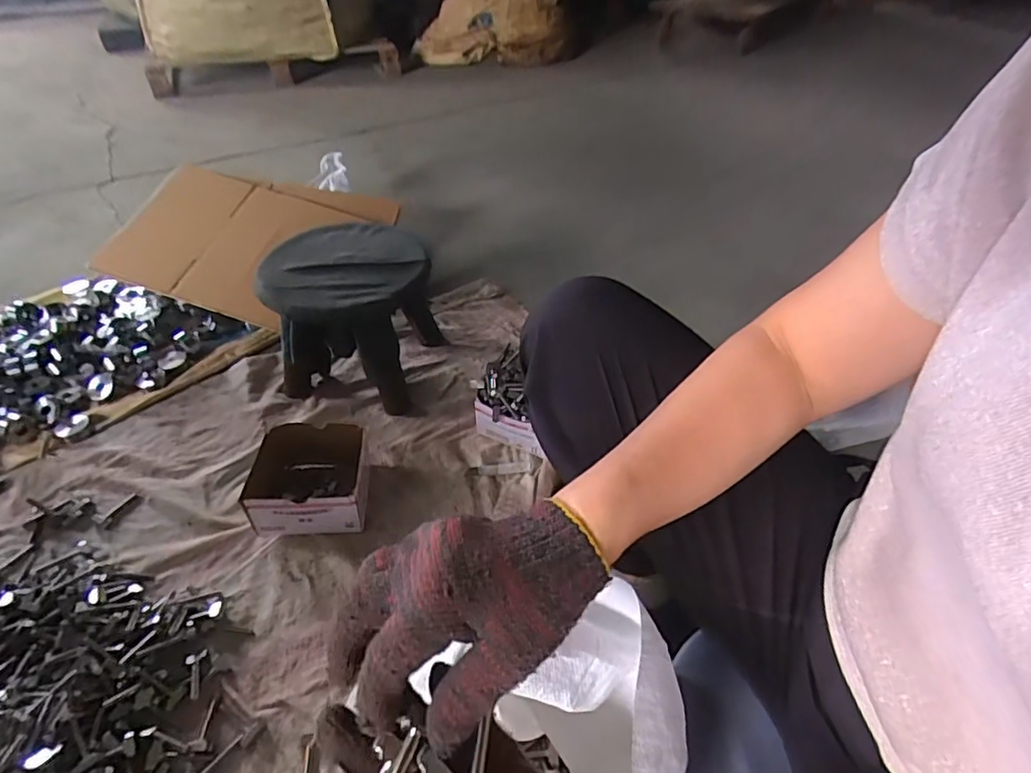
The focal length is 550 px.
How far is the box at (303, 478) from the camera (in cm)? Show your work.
Edge pixels: (243, 486), (368, 485)
True size ≈ 17.9 cm
Size in the image = sqrt((368 - 243)^2 + (486 - 485)^2) = 125 px
Distance from the camera = focal length * true size / size in the image = 550 * 17.9 / 125 = 78.8 cm
